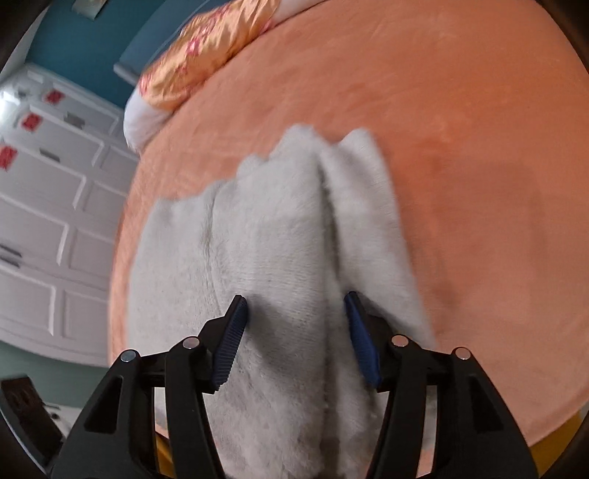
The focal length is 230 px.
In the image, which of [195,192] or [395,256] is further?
[195,192]

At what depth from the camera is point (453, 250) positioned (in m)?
0.10

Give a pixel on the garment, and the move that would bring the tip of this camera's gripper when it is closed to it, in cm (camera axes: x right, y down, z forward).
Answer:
(276, 228), offset (-1.1, -4.3, 0.7)

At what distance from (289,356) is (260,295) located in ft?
0.12

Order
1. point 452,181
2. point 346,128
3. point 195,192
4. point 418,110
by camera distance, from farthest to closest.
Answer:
1. point 195,192
2. point 346,128
3. point 418,110
4. point 452,181

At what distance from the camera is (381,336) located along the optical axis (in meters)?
0.08

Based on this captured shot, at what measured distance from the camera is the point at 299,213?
0.437 feet

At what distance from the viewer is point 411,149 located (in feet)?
0.44

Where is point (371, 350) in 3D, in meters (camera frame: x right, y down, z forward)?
(0.028, 0.040, 0.072)

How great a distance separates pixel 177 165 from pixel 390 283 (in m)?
0.47

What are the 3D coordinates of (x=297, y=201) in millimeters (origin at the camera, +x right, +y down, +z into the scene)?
(2, -23, 137)

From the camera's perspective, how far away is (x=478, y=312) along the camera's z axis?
82 mm

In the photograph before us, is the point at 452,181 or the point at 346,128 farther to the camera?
the point at 346,128

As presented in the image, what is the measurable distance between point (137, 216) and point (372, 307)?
64.7cm

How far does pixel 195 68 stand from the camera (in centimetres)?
61.5

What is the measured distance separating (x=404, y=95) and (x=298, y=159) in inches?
4.41

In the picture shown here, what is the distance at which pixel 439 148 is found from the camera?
120mm

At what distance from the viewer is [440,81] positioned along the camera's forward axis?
0.424 feet
